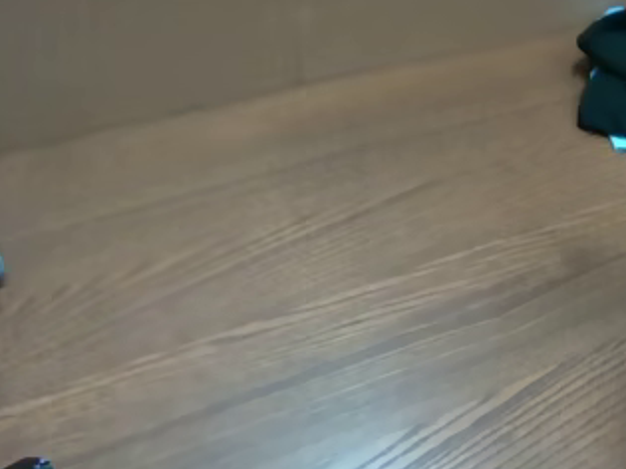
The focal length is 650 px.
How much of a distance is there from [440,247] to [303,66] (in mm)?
357

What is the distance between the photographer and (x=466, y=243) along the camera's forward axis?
71.0cm

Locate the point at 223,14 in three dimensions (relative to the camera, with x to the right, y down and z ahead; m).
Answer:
(-0.108, -0.269, 0.818)

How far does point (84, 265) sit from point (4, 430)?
0.626ft

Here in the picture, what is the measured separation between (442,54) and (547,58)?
168mm

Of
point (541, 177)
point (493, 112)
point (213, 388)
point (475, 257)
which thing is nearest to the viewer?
point (213, 388)

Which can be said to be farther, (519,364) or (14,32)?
(14,32)

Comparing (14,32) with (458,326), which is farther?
(14,32)

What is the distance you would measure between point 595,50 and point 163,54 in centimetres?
59.2

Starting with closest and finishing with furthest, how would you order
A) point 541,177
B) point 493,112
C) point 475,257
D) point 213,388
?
point 213,388, point 475,257, point 541,177, point 493,112

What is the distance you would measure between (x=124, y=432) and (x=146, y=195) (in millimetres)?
304

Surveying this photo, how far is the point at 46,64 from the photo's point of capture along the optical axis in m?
0.78

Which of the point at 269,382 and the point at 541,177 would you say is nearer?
the point at 269,382

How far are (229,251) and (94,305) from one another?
146 millimetres

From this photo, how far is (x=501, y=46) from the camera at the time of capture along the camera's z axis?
1.02m

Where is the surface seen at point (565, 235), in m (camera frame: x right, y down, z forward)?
(0.290, 0.001, 0.718)

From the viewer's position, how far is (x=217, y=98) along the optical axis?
896 mm

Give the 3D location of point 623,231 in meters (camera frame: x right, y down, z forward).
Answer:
(0.361, -0.004, 0.722)

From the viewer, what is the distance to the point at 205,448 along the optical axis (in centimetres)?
54.4

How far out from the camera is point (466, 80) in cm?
94.9

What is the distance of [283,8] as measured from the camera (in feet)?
2.77

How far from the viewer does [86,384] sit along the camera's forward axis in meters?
0.59

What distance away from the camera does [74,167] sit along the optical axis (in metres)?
0.81
